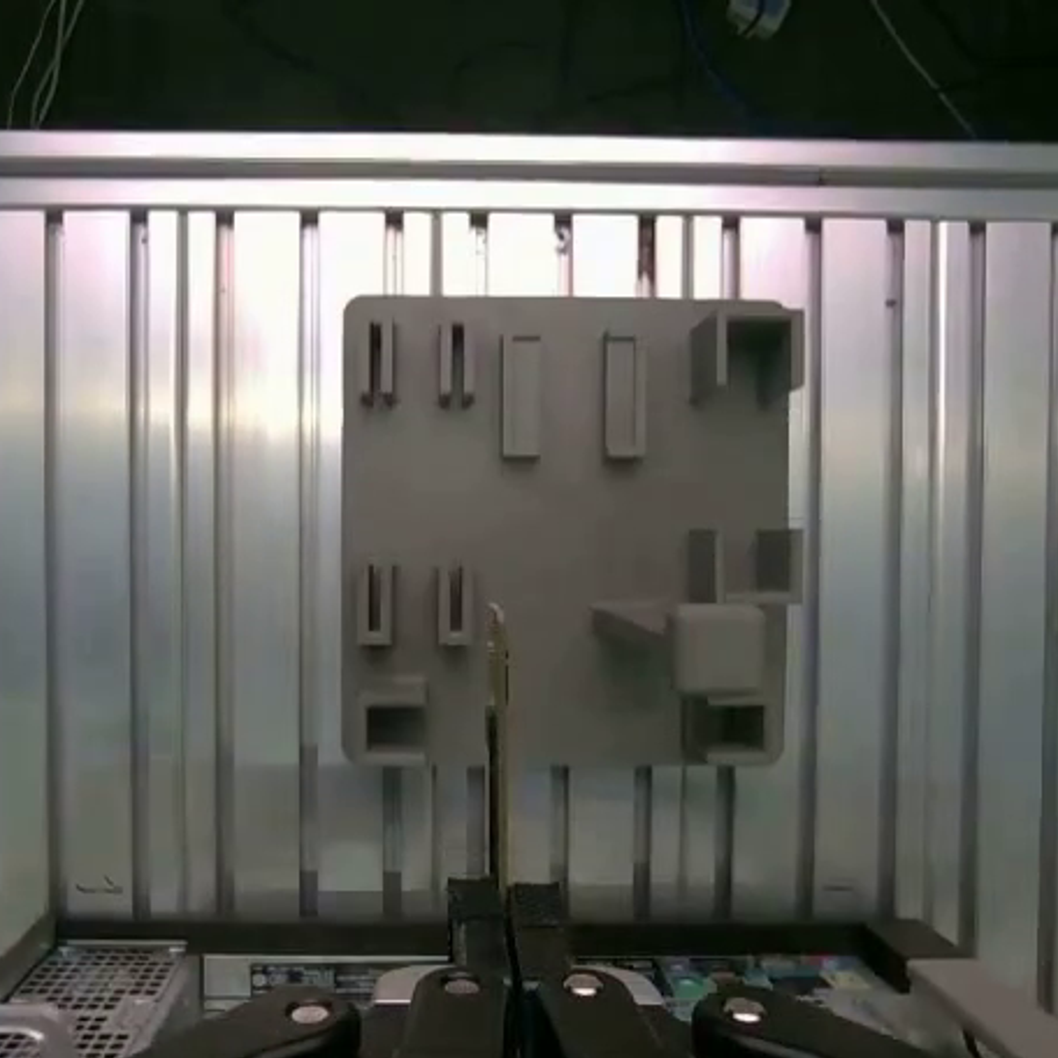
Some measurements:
(1) Could you tell me whether the grey holder tray at (x=569, y=462) would fit into a gap 0.5 meters wide?
1. No 2. Yes
Solution: 2
